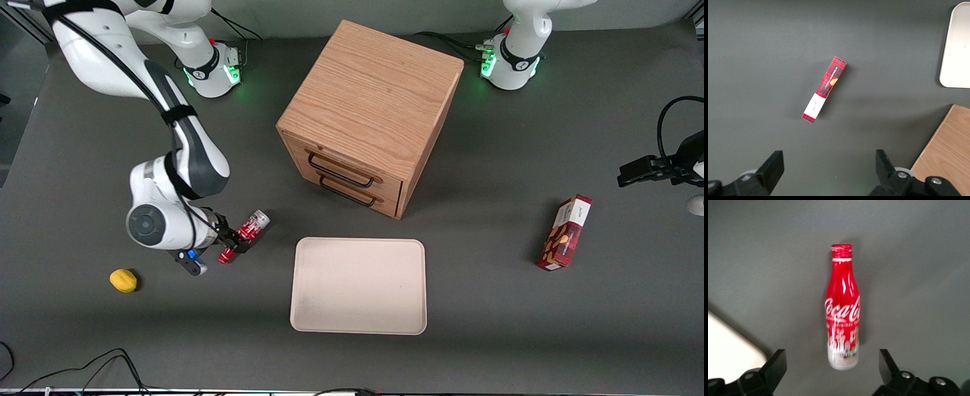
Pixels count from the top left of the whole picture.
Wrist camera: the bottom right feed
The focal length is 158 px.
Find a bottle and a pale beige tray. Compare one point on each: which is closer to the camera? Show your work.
Bottle: pixel (842, 310), depth: about 22.1 cm
Pale beige tray: pixel (728, 351), depth: about 27.4 cm
Compare the depths: 22.1 < 27.4
Closer: bottle
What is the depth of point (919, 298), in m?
0.286
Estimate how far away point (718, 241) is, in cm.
22.2
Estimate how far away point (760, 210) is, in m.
0.216
